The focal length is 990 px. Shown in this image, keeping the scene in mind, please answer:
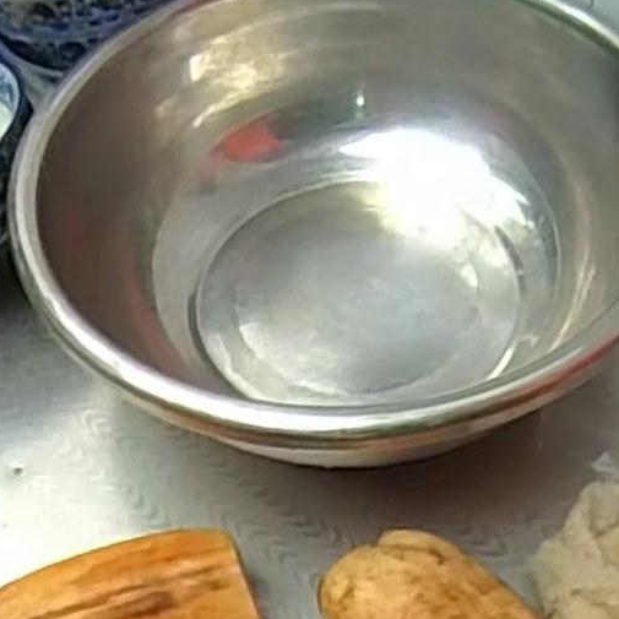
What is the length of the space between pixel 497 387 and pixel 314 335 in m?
0.206

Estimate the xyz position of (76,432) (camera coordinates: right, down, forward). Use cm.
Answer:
(-14.1, 7.4, 59.8)

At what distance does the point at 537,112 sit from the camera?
645mm

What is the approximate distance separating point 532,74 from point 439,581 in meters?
0.345

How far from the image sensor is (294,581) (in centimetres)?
52.4

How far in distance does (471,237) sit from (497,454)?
180mm

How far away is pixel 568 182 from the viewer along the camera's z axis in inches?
25.19

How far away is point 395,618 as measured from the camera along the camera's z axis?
0.444m

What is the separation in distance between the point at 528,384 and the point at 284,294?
252 millimetres

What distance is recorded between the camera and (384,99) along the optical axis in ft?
2.270

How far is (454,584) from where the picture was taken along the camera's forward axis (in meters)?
0.453

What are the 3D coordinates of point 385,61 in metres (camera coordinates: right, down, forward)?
(0.053, -0.171, 0.680)

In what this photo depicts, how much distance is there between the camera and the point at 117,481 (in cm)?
57.6

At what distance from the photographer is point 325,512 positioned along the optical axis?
551 mm

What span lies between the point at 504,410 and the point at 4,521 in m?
0.300

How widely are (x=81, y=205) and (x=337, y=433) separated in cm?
24.3

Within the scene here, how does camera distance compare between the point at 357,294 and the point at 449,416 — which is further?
the point at 357,294

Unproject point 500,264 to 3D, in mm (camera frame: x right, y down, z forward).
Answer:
(125, -30, 645)

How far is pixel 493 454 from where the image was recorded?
0.561 metres
